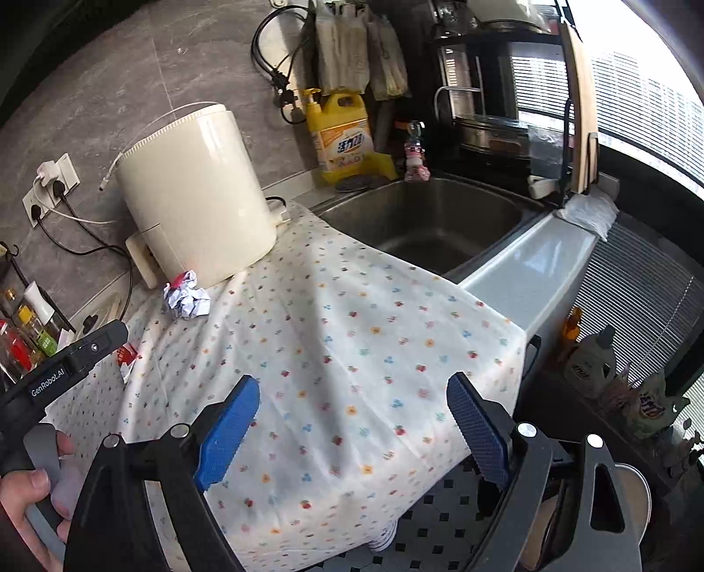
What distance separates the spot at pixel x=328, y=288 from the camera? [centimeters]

29.6 centimeters

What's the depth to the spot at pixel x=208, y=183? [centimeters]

29.7 centimeters

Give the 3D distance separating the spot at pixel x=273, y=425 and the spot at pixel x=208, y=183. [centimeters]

30.3 centimeters

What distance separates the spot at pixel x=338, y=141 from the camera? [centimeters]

53.1 centimeters

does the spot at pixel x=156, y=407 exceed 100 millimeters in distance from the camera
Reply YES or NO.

YES

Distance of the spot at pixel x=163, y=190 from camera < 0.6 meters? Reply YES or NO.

YES

